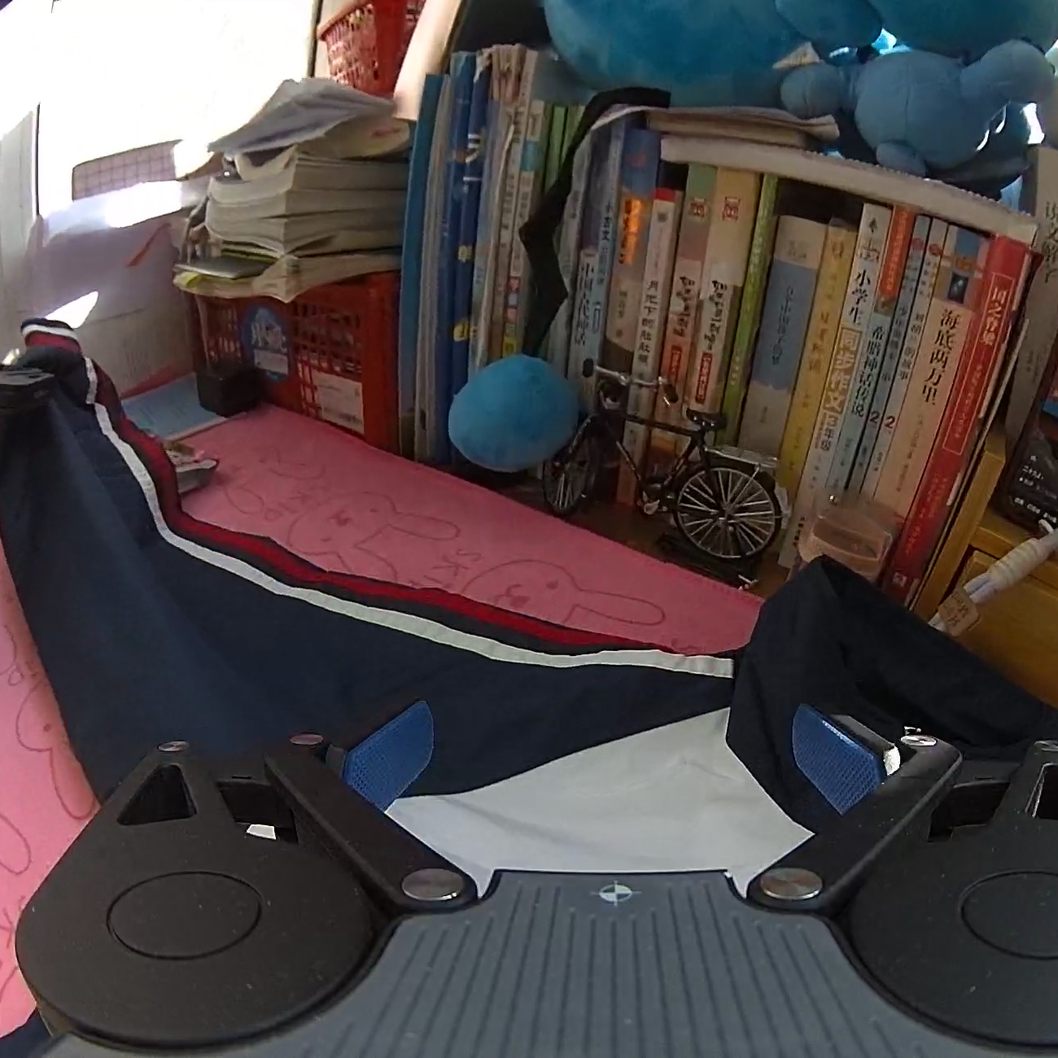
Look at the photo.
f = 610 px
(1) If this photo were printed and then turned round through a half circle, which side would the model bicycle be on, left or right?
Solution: Left
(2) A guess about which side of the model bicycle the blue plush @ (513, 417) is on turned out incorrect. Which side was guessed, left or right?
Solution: Right
